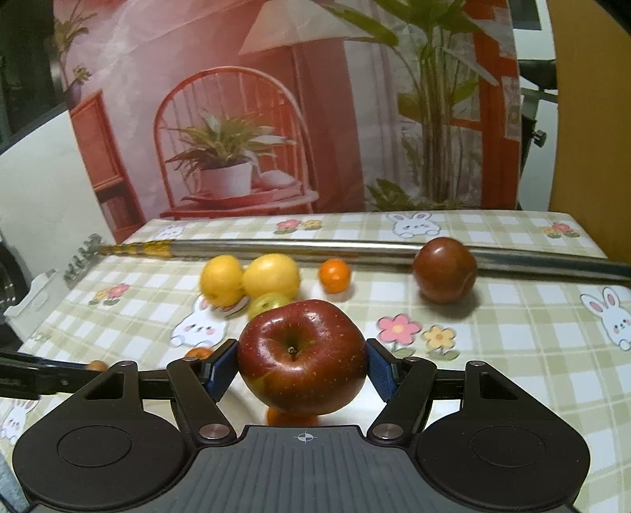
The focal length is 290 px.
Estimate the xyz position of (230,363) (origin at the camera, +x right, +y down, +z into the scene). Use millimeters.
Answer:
(-29, 36, 116)

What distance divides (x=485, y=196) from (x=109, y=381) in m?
0.74

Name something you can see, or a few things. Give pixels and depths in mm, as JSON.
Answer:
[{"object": "shiny red apple", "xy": [301, 355], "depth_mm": 117}, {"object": "dark red fruit", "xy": [444, 270], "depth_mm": 248}]

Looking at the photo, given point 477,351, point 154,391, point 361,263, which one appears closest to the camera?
point 154,391

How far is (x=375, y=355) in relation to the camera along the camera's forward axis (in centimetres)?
11.5

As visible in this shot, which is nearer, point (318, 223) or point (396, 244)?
point (396, 244)

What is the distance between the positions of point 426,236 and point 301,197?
1.285 ft

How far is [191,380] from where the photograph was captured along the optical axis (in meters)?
0.08

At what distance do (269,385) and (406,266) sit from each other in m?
0.27

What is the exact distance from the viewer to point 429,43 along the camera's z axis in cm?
42.4

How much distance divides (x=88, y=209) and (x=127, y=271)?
37.85 inches

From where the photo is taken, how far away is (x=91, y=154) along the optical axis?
0.71 meters

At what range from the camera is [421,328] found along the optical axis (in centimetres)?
26.0

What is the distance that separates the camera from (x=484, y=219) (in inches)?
15.83

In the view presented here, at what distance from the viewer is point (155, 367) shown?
27.5 centimetres

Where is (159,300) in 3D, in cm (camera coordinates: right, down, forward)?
(-19.7, 3.4, 37.6)

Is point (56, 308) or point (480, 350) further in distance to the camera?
point (56, 308)

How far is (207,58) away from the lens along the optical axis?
20.58 inches
